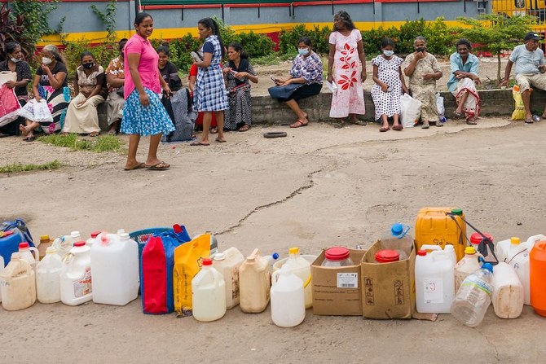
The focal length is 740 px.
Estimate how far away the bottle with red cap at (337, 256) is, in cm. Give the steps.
Edges: (321, 264), (353, 262)
True size ≈ 18.9 cm
Size in the image = √((353 - 321)² + (264 - 262)²) = 32 px
Distance = focal length · true size / size in the image = 740 · 18.9 / 32 = 437.1 cm
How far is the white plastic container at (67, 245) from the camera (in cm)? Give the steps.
Edges: (79, 231), (58, 253)
True size ≈ 20.5 cm
Size in the image = √((79 - 58)² + (253 - 231)²) = 30 px
Distance = focal length · true size / size in the image = 740 · 20.5 / 30 = 505.7 cm
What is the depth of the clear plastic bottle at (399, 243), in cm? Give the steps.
Edges: (399, 222), (399, 260)
True size ≈ 23.1 cm
Size in the image = 260 - 222 = 38 px
Distance = focal length · true size / size in the image = 740 · 23.1 / 38 = 449.8 cm
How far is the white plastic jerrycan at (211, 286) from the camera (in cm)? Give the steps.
Edges: (207, 258), (210, 321)
True size ≈ 37.4 cm
Size in the image = √((210 - 207)² + (321 - 258)²) = 63 px
Distance = focal length · true size / size in the image = 740 · 37.4 / 63 = 439.3 cm
